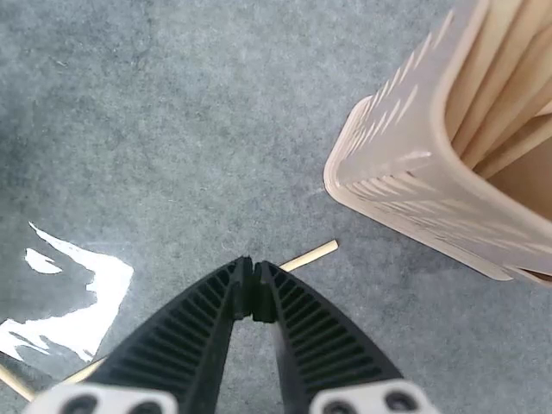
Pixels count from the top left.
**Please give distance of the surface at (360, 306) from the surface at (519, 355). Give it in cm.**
10.7 centimetres

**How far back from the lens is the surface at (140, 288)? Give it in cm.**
24.2 centimetres

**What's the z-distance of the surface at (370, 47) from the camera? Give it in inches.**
9.8 inches

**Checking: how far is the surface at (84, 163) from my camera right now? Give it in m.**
0.242 metres

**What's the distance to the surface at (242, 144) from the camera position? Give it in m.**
0.246 metres

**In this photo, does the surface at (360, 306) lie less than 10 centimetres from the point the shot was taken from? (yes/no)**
no

